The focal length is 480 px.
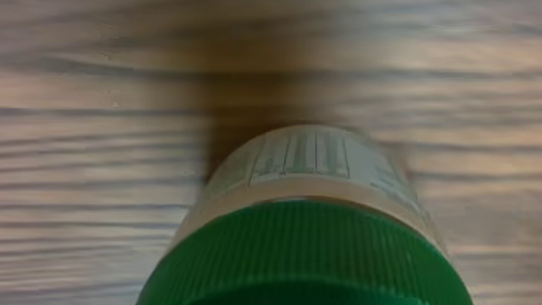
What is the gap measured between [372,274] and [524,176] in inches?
4.21

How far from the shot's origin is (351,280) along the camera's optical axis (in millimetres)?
62

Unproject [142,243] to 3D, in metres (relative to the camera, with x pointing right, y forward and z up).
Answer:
(-0.040, 0.155, -0.029)

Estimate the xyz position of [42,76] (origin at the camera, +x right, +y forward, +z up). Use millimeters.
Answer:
(-62, 139, 21)

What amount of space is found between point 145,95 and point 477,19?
0.095 meters

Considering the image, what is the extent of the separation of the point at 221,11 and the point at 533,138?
0.330ft

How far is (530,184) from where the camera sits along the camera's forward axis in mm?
147

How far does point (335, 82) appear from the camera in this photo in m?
0.138

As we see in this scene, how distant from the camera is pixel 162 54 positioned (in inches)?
5.37

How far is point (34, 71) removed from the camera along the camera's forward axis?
0.138m

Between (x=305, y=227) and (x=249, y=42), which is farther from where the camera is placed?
(x=249, y=42)

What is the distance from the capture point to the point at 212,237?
0.250 feet

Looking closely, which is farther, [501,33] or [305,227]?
[501,33]

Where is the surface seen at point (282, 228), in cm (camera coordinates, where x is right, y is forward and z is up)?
(0.2, 7.3, -1.2)

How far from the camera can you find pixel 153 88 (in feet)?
0.457

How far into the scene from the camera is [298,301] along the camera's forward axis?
6.1 centimetres

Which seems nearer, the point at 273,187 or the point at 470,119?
the point at 273,187

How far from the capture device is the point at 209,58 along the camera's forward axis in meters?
0.137

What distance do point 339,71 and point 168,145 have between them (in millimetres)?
54

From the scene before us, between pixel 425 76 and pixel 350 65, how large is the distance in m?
0.022

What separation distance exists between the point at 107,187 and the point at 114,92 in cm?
2.9
